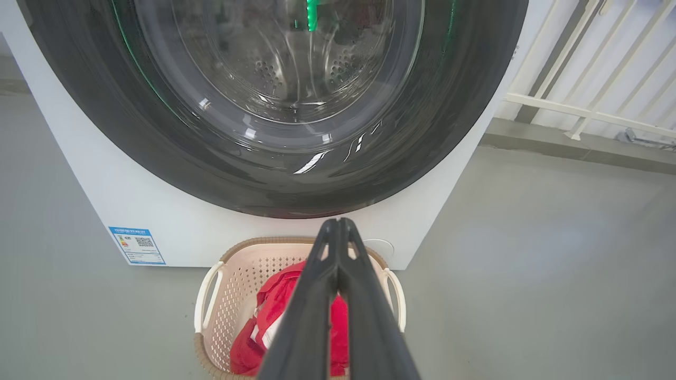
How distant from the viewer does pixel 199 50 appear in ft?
1.04

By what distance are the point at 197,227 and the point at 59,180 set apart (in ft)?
1.59

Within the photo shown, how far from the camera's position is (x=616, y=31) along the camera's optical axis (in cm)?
103.5

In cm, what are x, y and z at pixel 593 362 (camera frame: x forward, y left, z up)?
(58.1, -61.7, -39.0)

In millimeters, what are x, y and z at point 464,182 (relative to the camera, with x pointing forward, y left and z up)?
(1053, -518, 81)

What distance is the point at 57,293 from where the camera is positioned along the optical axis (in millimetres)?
436

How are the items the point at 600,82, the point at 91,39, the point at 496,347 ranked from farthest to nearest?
the point at 600,82 → the point at 496,347 → the point at 91,39

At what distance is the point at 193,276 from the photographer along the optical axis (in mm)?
522

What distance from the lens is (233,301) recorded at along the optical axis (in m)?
0.41

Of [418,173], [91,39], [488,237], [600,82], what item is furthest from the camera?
[600,82]

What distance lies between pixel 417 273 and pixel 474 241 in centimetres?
27.5

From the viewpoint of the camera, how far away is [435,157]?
0.37 m

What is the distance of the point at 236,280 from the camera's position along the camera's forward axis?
0.43 meters

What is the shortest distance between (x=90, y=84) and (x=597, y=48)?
1.76 meters

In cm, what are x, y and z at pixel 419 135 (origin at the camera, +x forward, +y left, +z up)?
(35.2, -11.1, 9.2)

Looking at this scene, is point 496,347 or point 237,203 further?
point 496,347

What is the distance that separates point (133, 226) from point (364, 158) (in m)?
0.41

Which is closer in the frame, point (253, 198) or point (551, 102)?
point (253, 198)

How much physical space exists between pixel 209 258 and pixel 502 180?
121.0 centimetres

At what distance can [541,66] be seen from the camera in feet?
3.87

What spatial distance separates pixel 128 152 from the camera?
30.6 centimetres

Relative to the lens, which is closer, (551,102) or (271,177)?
(271,177)

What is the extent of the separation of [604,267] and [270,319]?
1159 mm
